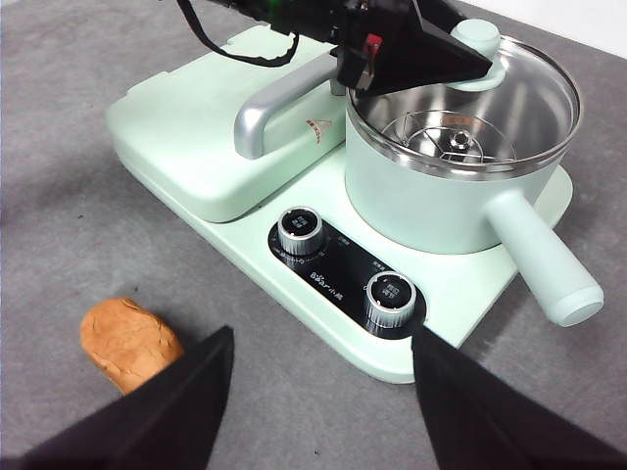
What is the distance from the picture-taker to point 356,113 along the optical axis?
0.974 ft

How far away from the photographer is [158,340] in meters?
0.301

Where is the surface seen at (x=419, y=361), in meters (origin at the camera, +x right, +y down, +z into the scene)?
(0.025, 0.032, 0.111)

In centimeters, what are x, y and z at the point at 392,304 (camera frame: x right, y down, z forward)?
(4.6, 4.6, 28.7)

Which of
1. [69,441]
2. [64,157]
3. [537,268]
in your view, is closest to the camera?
[69,441]

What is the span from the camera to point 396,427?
1.005 feet

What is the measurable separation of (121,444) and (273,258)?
0.853 ft

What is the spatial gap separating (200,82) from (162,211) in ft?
0.419

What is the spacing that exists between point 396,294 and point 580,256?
0.686 ft

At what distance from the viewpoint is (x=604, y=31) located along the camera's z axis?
58.5cm

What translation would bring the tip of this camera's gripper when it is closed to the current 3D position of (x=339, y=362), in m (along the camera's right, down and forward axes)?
(0.013, 0.069, 0.212)

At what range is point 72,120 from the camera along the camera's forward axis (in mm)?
522

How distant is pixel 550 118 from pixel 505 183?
73mm

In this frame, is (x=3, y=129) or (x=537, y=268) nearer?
(x=537, y=268)

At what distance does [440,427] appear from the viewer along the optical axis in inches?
3.92

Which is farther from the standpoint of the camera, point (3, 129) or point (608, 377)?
point (3, 129)

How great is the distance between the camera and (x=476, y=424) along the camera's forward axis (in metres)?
0.081

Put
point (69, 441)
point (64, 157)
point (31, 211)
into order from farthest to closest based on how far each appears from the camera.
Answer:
point (64, 157) > point (31, 211) > point (69, 441)

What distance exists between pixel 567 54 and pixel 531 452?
26.29 inches

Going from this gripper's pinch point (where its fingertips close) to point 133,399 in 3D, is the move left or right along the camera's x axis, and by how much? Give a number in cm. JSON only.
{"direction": "left", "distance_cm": 3.6}

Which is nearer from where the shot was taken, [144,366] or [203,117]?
[144,366]

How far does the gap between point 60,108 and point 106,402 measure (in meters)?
0.384

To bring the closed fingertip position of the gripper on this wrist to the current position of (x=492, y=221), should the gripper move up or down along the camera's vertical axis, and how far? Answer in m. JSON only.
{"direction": "up", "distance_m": 0.037}

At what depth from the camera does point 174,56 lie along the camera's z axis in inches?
23.80

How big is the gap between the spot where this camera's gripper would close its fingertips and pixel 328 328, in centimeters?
17.7

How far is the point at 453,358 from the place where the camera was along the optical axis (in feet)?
0.323

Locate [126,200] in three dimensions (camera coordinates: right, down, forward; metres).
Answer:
(-0.194, -0.033, 0.444)
